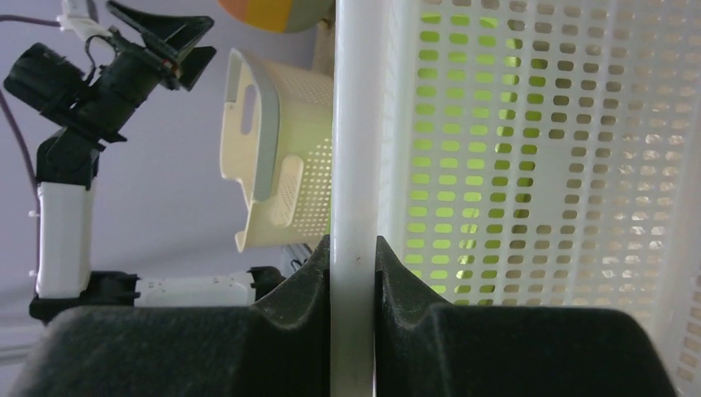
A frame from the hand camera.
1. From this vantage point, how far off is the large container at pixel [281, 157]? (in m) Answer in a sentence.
The large container at pixel [281, 157] has a depth from the camera of 0.474 meters.
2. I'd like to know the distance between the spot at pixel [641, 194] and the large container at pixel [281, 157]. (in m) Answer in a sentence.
The Euclidean distance from the spot at pixel [641, 194] to the large container at pixel [281, 157] measures 0.382 meters.
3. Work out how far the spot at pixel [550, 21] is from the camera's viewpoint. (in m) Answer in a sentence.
Measured from the camera, the spot at pixel [550, 21] is 0.186 meters away.
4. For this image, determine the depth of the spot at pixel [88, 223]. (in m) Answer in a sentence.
The spot at pixel [88, 223] has a depth from the camera of 0.521 meters.
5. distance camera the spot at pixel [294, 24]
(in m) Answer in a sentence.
Relative to the camera, the spot at pixel [294, 24] sits at a depth of 0.726 meters.
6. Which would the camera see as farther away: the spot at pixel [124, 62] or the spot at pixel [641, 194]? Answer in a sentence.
Of the pair the spot at pixel [124, 62] and the spot at pixel [641, 194], the one farther out is the spot at pixel [124, 62].
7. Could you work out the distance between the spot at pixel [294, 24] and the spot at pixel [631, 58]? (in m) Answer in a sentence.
Taking depth into account, the spot at pixel [294, 24] and the spot at pixel [631, 58] are 0.666 meters apart.
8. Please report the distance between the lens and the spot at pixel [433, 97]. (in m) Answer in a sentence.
From the lens, the spot at pixel [433, 97] is about 0.192 meters away.
